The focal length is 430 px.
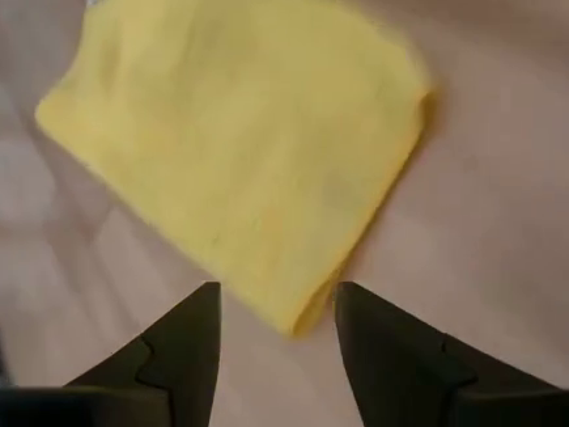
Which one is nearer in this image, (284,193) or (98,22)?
(284,193)

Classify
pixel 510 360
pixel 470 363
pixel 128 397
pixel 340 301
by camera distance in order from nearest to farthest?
pixel 128 397
pixel 470 363
pixel 340 301
pixel 510 360

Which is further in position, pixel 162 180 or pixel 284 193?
pixel 162 180

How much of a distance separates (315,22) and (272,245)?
0.12 meters

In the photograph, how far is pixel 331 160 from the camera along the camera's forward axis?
0.22 m

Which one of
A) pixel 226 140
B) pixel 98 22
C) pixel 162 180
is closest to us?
pixel 226 140

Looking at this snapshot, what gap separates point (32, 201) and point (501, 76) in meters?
0.39

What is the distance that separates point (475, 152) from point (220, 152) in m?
0.14

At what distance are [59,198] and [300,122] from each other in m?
0.25

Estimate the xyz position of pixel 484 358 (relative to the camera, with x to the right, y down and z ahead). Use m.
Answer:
(0.032, 0.023, 0.071)

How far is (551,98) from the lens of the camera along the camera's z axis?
17.0 cm

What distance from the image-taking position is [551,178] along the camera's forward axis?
16.8 cm

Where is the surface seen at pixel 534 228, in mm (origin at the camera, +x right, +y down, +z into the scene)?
(95, 6, 170)

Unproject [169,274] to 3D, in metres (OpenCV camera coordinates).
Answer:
(-0.077, 0.041, 0.277)

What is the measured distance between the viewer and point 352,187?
0.21m

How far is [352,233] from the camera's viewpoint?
0.21 metres

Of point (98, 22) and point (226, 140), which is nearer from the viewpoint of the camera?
point (226, 140)

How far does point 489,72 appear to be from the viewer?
0.595 ft

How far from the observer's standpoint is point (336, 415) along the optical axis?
0.21 meters

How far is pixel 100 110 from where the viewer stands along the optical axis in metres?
0.33

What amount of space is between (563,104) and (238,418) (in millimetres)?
217

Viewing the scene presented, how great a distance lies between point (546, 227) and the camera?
0.552 ft

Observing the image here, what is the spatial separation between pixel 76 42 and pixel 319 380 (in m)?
0.34
